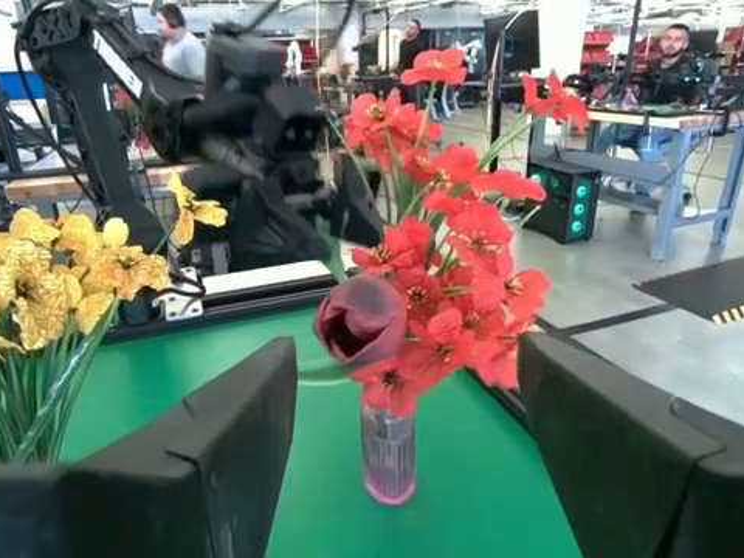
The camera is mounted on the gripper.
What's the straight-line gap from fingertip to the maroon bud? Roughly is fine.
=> About 8 centimeters
